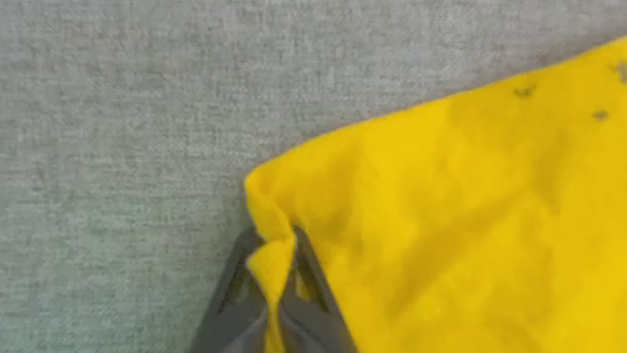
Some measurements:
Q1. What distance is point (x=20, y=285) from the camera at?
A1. Approximately 0.084 m.

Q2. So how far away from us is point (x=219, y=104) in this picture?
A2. It's roughly 0.090 m from the lens.

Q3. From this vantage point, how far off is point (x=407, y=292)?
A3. About 0.093 m from the camera.

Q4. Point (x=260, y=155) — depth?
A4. Somewhere near 0.091 m.

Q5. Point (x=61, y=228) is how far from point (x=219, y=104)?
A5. I'd say 0.039 m.

